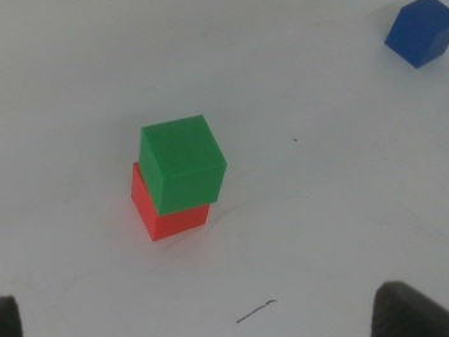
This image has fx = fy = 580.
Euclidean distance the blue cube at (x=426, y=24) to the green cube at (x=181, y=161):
36.8 centimetres
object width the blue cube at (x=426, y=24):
6.7 centimetres
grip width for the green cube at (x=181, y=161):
6.5 centimetres
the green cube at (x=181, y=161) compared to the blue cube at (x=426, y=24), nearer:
the green cube
